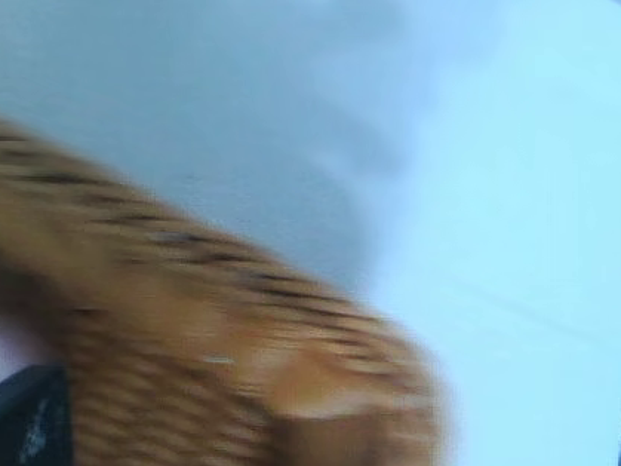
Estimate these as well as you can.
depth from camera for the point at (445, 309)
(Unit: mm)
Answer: About 280 mm from the camera.
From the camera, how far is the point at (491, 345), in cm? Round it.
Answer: Roughly 28 cm.
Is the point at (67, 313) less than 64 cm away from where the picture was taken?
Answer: yep
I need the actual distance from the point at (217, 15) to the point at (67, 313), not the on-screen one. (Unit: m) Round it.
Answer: Around 0.13 m.
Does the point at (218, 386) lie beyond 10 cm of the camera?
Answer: yep
